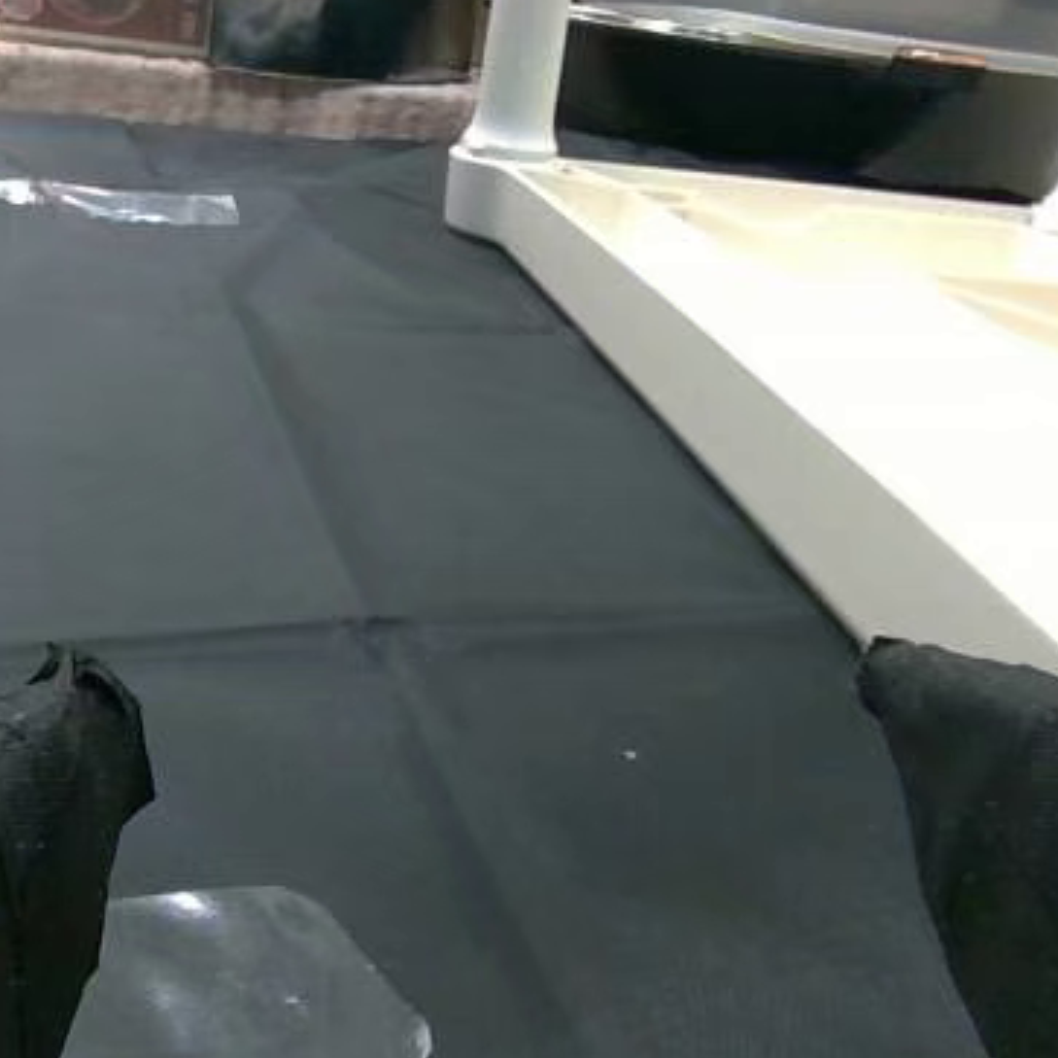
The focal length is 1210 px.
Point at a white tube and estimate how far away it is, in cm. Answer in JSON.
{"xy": [514, 129], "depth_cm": 59.0}
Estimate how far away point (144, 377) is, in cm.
35.9
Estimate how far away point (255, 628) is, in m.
0.248
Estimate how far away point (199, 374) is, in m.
0.366
